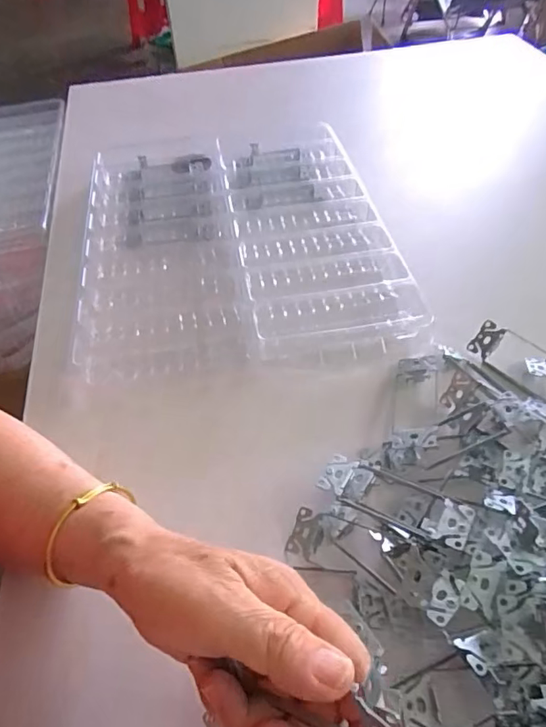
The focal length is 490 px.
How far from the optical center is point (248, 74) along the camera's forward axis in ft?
3.149

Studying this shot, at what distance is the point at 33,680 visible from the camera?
0.315m

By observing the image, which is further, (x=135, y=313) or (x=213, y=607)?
(x=135, y=313)

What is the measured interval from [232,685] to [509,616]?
0.161 m

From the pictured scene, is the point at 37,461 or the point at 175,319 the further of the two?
the point at 175,319

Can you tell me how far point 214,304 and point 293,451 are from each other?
0.605ft

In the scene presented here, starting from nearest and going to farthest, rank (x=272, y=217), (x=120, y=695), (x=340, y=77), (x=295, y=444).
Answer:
(x=120, y=695)
(x=295, y=444)
(x=272, y=217)
(x=340, y=77)

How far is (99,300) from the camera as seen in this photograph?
1.750ft

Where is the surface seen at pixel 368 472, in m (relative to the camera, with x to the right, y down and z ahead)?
(0.073, 0.084, 0.378)

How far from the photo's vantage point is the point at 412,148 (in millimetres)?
1013

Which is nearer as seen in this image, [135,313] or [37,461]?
[37,461]

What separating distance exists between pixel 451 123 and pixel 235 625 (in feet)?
3.341

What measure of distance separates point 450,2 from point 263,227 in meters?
2.446

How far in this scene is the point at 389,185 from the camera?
1036mm

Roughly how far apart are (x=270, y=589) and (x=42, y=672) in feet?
0.637

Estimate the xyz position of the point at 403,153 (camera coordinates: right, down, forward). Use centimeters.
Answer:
(27.0, -43.4, 102.1)

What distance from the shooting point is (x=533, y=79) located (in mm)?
865

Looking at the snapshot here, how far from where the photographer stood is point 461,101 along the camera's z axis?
947mm

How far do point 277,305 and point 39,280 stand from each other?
416 millimetres

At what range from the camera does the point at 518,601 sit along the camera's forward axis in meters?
0.285

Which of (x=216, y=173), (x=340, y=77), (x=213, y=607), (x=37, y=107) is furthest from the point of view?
(x=340, y=77)

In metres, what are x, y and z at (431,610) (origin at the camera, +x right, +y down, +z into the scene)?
(0.095, 0.148, 0.297)

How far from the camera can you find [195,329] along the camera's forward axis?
50.7cm
